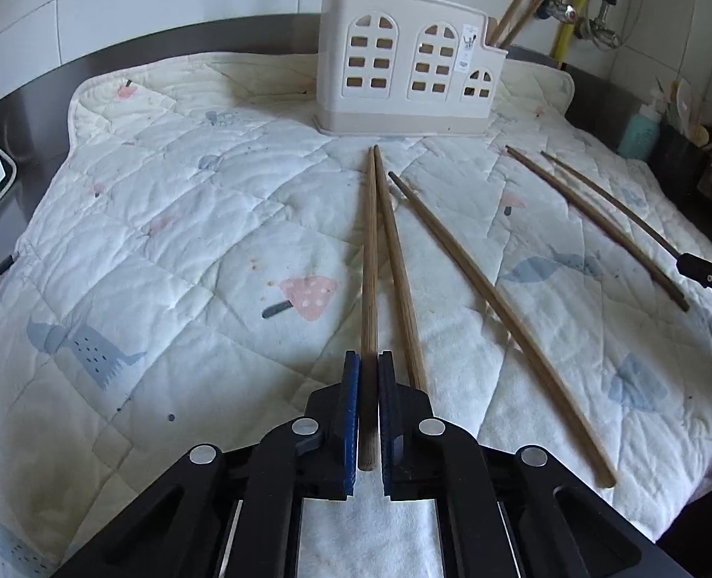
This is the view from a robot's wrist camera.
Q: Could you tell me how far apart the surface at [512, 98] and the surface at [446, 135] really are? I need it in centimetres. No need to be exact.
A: approx. 24 cm
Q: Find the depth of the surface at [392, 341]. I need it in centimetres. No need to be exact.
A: approx. 14 cm
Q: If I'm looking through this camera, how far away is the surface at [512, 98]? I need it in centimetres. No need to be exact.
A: approx. 43 cm
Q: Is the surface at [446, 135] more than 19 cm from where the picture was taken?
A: yes
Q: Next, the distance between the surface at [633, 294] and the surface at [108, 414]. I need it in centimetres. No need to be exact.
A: approx. 31 cm
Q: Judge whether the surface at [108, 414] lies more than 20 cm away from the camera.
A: no
